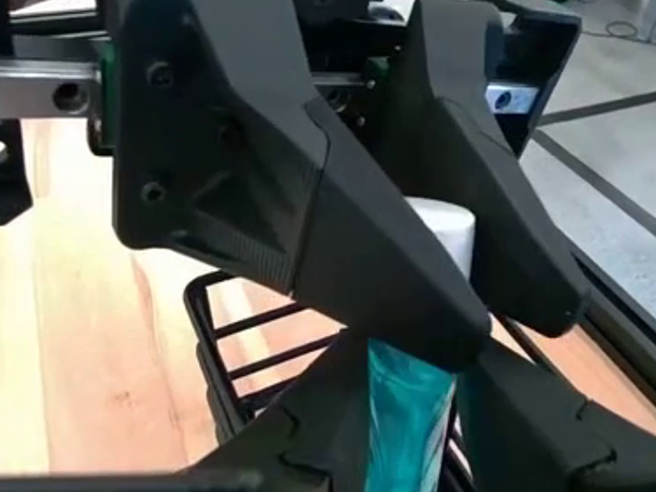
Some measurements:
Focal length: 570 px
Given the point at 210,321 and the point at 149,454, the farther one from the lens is the point at 149,454.
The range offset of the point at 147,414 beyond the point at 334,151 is 13.8 centimetres.
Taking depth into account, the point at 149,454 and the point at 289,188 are 16.4 centimetres apart.
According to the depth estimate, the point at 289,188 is 9.9 centimetres from the camera.
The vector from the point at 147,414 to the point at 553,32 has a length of 20.5 centimetres.
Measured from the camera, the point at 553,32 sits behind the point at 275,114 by 7.1 centimetres.
